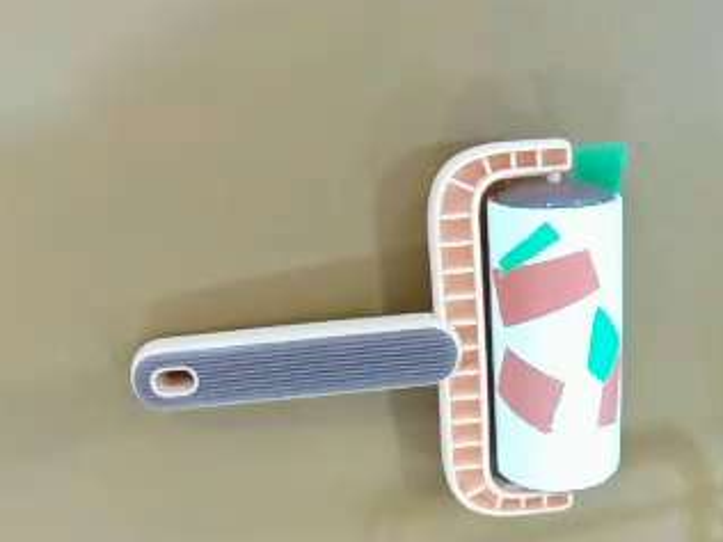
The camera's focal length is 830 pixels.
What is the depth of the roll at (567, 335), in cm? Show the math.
Physical span ≈ 4.4 cm
Endpoints: (490, 335), (621, 335)
Span in the image = 621 - 490 = 131 px
Distance = focal length · physical span / span in the image = 830 · 4.4 / 131 = 27.9 cm
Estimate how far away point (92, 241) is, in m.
0.270
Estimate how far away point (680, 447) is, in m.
0.347
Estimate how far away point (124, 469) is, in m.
0.300
